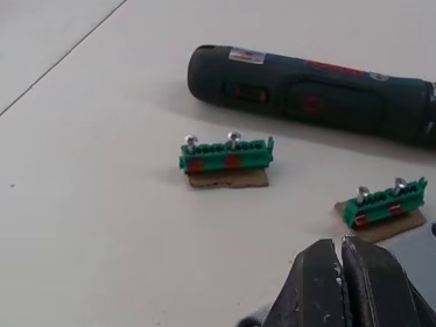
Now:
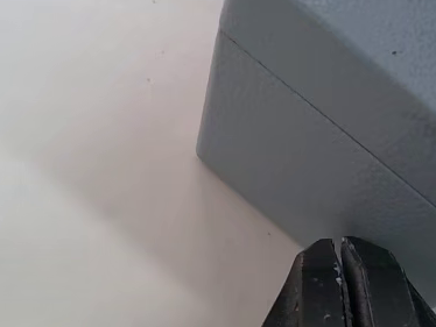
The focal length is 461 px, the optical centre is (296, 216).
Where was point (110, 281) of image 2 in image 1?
out of view
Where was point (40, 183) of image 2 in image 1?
out of view
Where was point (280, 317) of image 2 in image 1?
on the gripper
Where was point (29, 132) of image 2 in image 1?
out of view
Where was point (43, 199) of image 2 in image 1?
out of view
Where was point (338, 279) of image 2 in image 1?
on the gripper
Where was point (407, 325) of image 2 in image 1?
on the gripper
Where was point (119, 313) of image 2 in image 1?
out of view
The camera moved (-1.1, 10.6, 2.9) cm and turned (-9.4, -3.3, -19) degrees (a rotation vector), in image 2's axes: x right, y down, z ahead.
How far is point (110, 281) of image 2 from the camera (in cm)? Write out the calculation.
Match in image 1: out of view, so can't triangulate
Estimated depth: about 9.4 cm
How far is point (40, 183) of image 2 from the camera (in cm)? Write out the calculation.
Match in image 1: out of view, so can't triangulate
Estimated depth: about 9.9 cm
